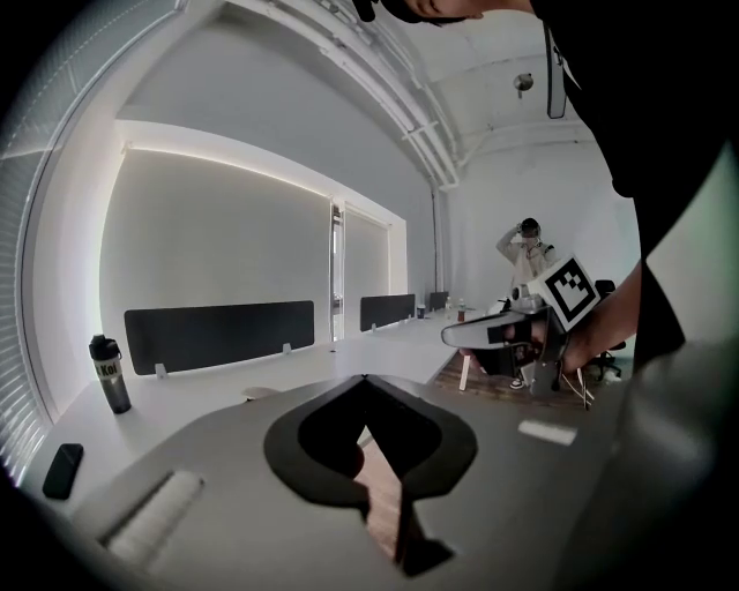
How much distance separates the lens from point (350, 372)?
0.64 metres

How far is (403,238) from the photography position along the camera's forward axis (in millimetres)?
1798

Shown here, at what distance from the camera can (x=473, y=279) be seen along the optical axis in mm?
2622

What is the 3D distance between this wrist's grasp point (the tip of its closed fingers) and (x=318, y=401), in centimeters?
4.8

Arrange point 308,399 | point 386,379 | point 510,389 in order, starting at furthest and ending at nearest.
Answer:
point 510,389, point 386,379, point 308,399

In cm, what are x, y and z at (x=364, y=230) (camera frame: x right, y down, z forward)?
(-1.8, -58.3, 155.4)

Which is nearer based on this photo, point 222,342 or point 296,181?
point 222,342

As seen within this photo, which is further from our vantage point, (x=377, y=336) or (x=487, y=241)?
(x=487, y=241)

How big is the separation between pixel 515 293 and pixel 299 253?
1.08m

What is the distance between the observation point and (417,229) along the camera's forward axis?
205.4cm

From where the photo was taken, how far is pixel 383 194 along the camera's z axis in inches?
58.94

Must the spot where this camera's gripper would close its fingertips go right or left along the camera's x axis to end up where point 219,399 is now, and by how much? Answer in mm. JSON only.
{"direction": "left", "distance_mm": 440}

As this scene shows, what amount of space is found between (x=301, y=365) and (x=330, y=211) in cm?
107.1

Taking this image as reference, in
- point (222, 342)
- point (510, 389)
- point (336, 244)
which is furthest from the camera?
point (510, 389)

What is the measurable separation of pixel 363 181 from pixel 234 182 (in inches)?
36.80

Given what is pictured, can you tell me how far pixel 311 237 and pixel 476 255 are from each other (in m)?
2.66

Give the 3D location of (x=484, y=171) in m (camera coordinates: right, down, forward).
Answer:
(2.086, -2.155, 2.349)

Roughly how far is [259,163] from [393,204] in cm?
124.0

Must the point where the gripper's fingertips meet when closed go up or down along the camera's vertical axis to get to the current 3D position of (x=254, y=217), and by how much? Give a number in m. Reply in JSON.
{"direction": "up", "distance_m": 0.466}

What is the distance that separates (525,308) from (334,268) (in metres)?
1.22

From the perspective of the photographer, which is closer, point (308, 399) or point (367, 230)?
point (308, 399)

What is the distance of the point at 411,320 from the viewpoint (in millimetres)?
1683

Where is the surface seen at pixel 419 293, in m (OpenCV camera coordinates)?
(0.649, 0.007, 2.054)

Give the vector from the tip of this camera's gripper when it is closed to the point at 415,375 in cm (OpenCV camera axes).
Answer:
(17.7, 26.0, 49.9)

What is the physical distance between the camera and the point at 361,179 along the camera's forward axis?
49.49 inches

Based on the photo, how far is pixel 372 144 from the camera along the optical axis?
1385 mm

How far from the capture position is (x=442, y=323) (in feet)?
4.88
